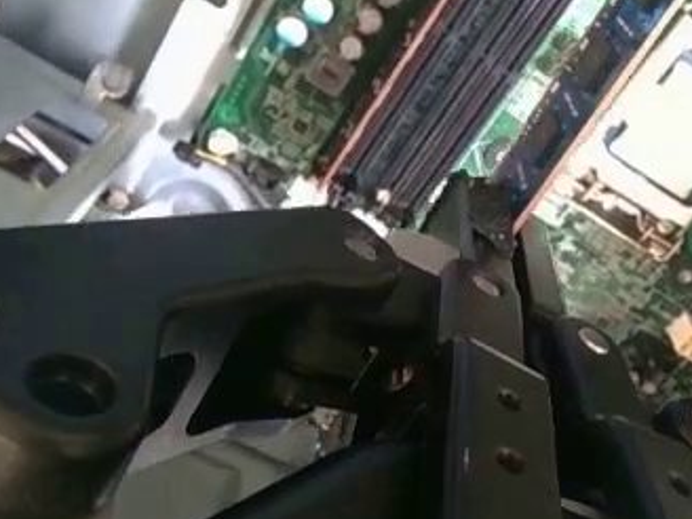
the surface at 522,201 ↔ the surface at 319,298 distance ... 6.1 cm.
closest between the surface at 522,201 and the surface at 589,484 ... The surface at 589,484.
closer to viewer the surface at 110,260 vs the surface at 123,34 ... The surface at 110,260.
